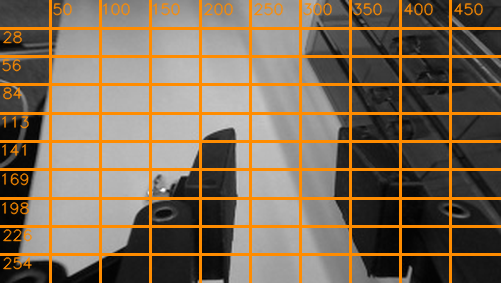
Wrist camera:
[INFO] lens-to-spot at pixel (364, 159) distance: 3.2 inches.
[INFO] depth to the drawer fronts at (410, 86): 6.5 inches.
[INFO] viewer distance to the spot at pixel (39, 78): 46.1 inches.
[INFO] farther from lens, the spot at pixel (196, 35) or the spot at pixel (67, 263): The spot at pixel (196, 35).
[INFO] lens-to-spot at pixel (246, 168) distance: 8.5 inches.
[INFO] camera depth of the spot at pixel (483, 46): 5.1 inches.
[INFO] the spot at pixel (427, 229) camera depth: 2.6 inches.
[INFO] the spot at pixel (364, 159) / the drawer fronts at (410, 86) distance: 4.1 inches.
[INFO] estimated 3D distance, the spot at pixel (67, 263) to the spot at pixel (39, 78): 47.8 inches.
